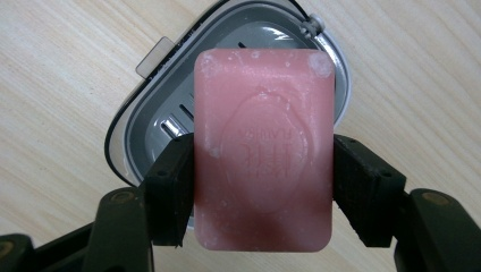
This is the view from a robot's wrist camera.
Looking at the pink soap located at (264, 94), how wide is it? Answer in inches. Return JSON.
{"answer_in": 1.9}
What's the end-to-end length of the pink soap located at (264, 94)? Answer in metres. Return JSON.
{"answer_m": 0.071}
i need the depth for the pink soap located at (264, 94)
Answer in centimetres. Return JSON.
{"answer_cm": 8.4}
